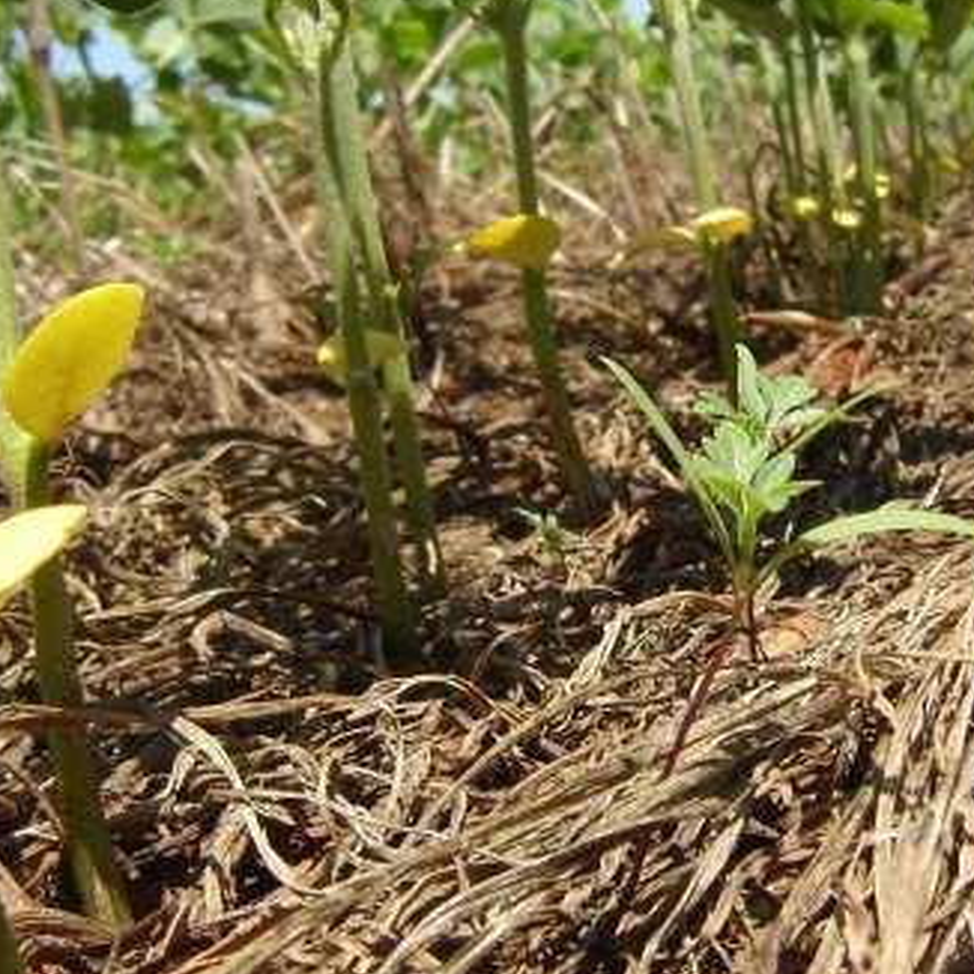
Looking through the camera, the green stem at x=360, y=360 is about 0.327 metres away.
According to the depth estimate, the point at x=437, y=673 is 0.328 metres from the camera.
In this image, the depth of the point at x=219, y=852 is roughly 0.284 metres.
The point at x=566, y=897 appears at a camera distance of 0.264 metres.
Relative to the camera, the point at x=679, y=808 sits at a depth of 0.270 metres.
